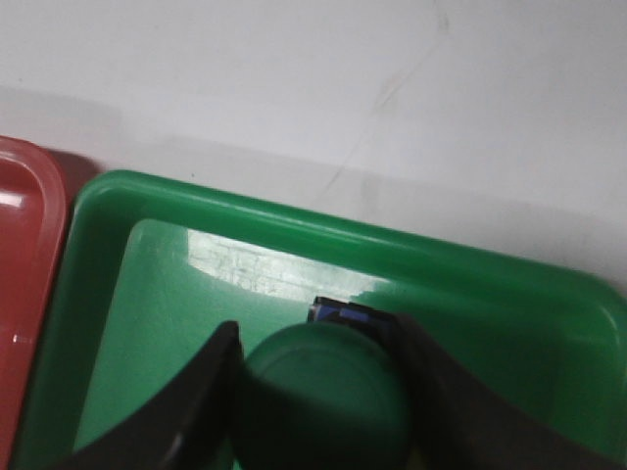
farther from lens, the point at (352,332) or the point at (515,403): point at (515,403)
farther object (the point at (208,77) | the point at (375,423)): point at (208,77)
dist the point at (208,77) to the point at (515,403) (millimetres): 213
the point at (338,270) to the point at (375,423) dist (millimetres): 141
the point at (527,184) depth (from camera) (millimetres): 213
camera depth of the point at (338,270) (millimetres): 227
the point at (527,184) / the point at (353,206) distance (millimetres): 77
the point at (353,206) depth (millimetres): 229
